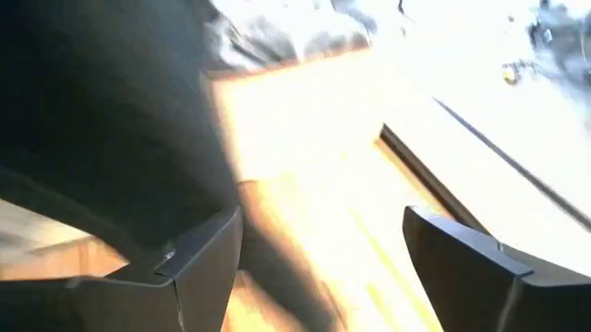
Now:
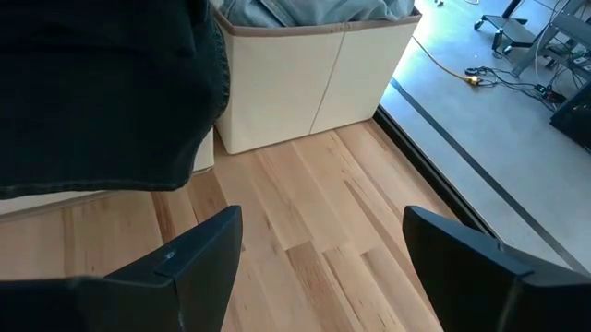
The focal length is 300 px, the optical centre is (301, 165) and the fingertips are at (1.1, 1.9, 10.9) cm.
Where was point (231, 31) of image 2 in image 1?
[209, 77]
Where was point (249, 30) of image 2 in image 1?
[227, 74]
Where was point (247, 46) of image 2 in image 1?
[228, 87]
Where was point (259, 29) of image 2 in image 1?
[237, 71]
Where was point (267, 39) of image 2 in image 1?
[245, 79]
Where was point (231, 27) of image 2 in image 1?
[208, 73]
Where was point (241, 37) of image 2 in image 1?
[219, 81]
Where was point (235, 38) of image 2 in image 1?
[214, 82]
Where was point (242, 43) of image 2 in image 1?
[222, 86]
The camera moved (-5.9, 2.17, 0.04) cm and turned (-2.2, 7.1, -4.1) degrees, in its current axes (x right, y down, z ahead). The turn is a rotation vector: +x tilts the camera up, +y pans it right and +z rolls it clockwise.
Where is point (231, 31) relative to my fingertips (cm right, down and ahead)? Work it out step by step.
Same point in image 1: (209, 77)
Lens distortion: small
With the camera's turn undone = (209, 77) rotated by (2.2, -7.1, 4.1) degrees = (173, 52)
Shift in x = 173 - 231 = -58 px
Pixels from centre = 173 - 301 = -128 px
Depth = (focal length × move right - pixels from centre × move ahead) / shift = (300 × (-5.9) - (-128) × 0.04) / (-58) = (-1770 - (-5.12)) / (-58) = -1764.88 / (-58) = 30.4 cm
Right of the camera ≈ -7.1 cm
Down from the camera ≈ -13.7 cm
From the fingertips = (right, down, depth) - fingertips = (-7.1, -13.7, 30.4) - (1.1, 1.9, 10.9) = (-8.2, -15.6, 19.5) cm
Between the fingers? no
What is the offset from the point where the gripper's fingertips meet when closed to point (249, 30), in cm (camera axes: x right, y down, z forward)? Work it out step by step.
Same point in image 1: (227, 74)
Lens distortion: small
With the camera's turn undone = (227, 74) rotated by (2.2, -7.1, 4.1) degrees = (192, 51)
Shift in x = 192 - 249 = -57 px
Pixels from centre = 192 - 301 = -109 px
Depth = (focal length × move right - pixels from centre × move ahead) / shift = (300 × (-5.9) - (-109) × 0.04) / (-57) = (-1770 - (-4.36)) / (-57) = -1765.64 / (-57) = 31.0 cm
Right of the camera = (x - centre x) × depth / focal length = (249 - 301) × 31.0 / 300 = -5.4 cm
Down from the camera = (y - centre y) × depth / focal length = (30 - 165) × 31.0 / 300 = -13.9 cm
From the fingertips = (right, down, depth) - fingertips = (-5.4, -13.9, 31.0) - (1.1, 1.9, 10.9) = (-6.5, -15.8, 20.1) cm
Between the fingers? no
